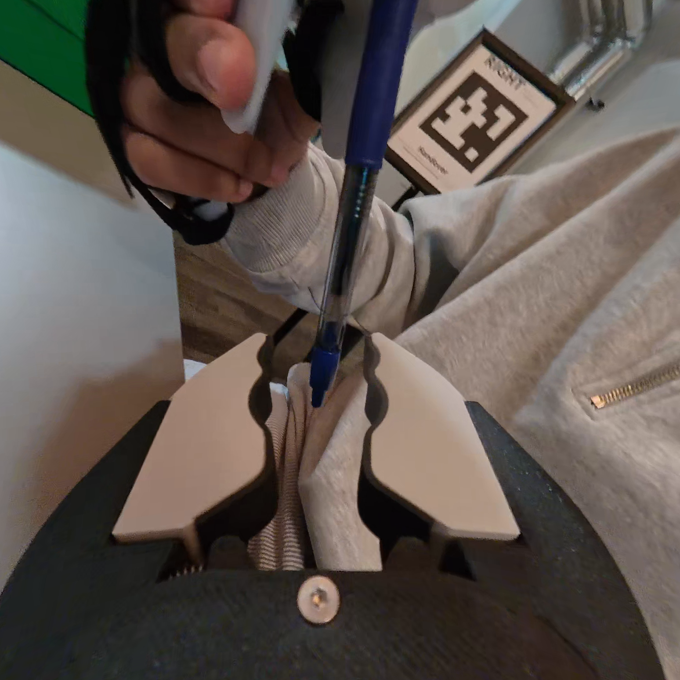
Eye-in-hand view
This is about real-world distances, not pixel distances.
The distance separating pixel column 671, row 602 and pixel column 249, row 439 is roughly 23.5 centimetres.
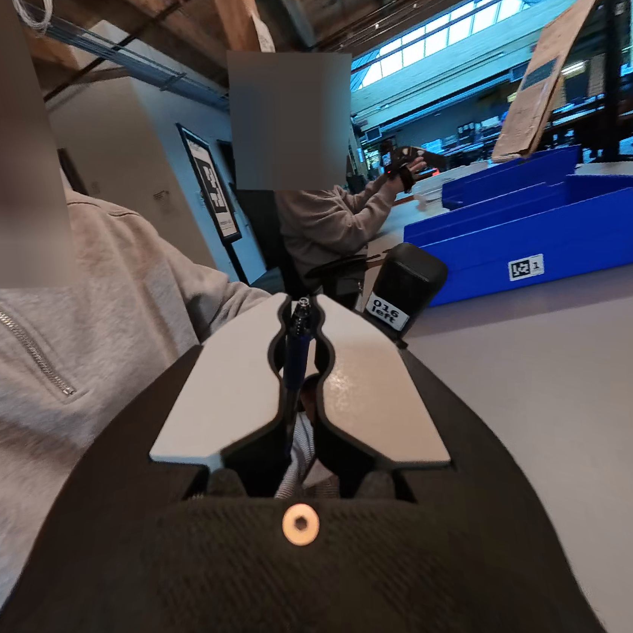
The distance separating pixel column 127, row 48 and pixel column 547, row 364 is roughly 498.5 centimetres.
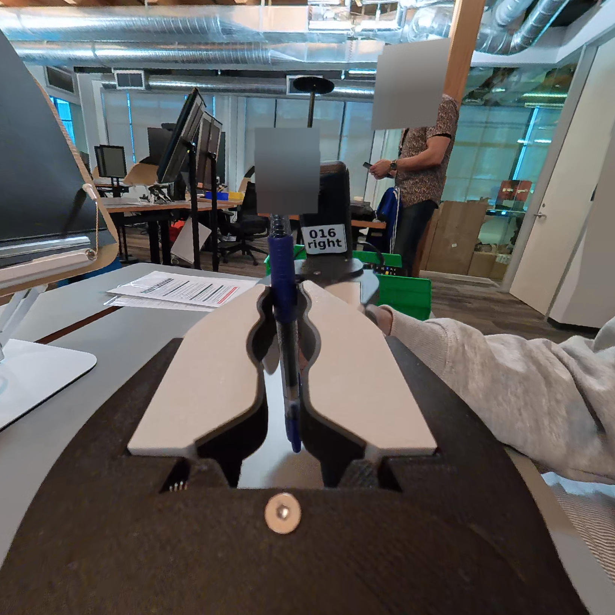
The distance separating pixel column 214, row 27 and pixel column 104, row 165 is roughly 261.8 centimetres.
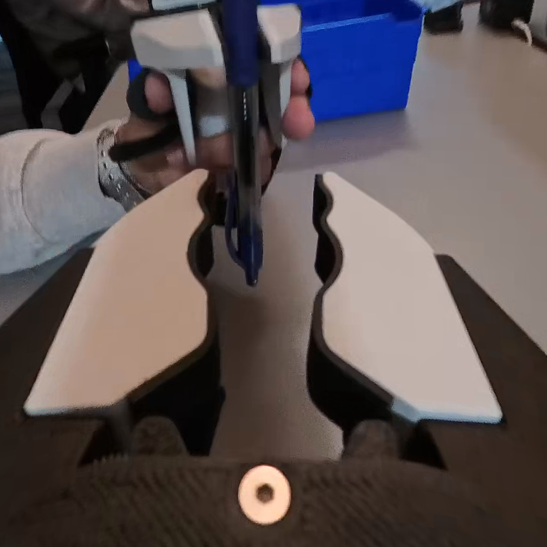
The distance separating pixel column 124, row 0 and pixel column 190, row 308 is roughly 99.1 centimetres.
